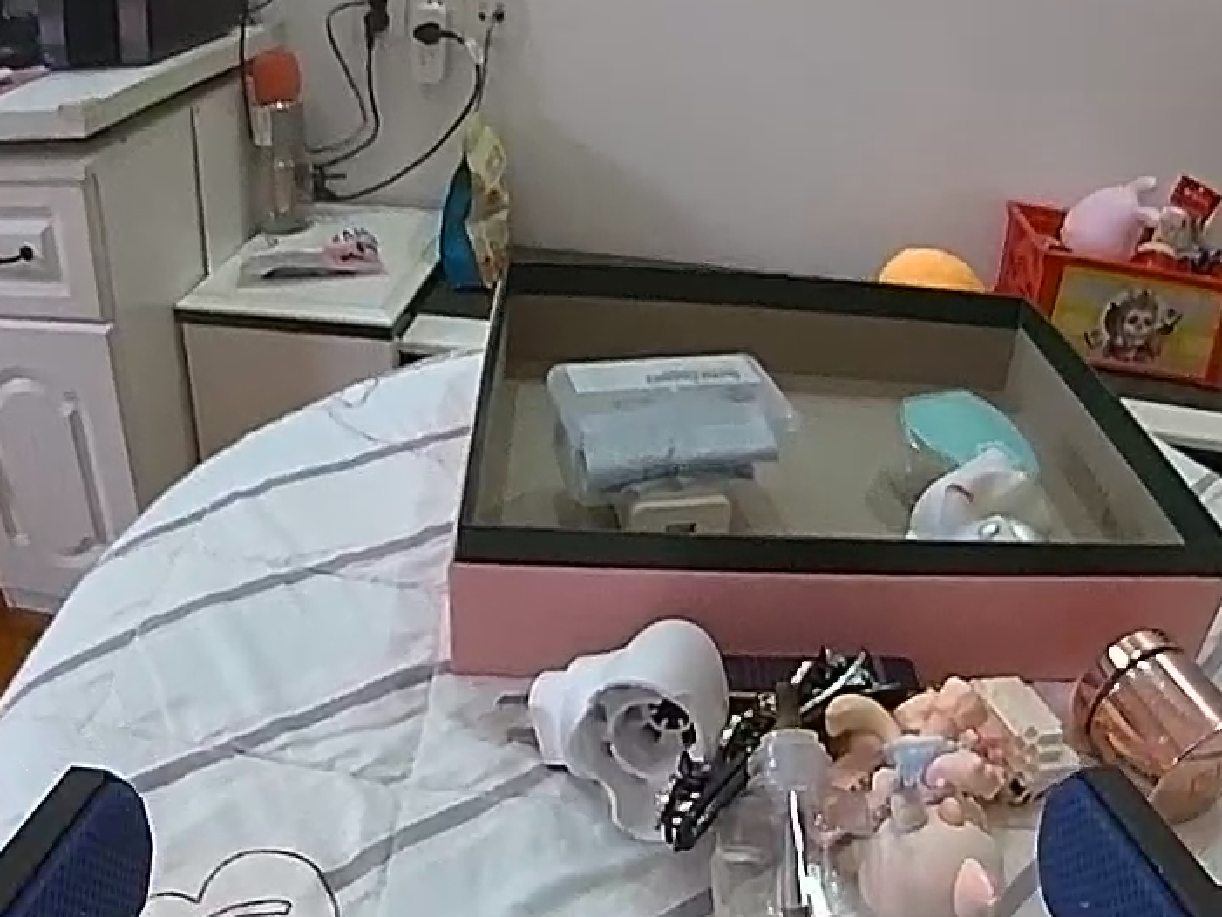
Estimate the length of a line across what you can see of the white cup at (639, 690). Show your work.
Real span ≈ 5.6 cm
Edges: (584, 782), (682, 621)
Span in pixels = sqrt((682 - 584)^2 + (782 - 621)^2) = 188 px
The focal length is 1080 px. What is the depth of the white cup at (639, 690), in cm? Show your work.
Distance from the camera = focal length * real span / span in pixels = 1080 * 5.6 / 188 = 32.2 cm
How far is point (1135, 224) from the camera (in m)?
1.297
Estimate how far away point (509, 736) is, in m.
0.332
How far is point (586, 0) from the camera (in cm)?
141.0
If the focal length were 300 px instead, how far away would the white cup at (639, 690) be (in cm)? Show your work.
Distance from the camera = focal length * real span / span in pixels = 300 * 5.6 / 188 = 8.9 cm
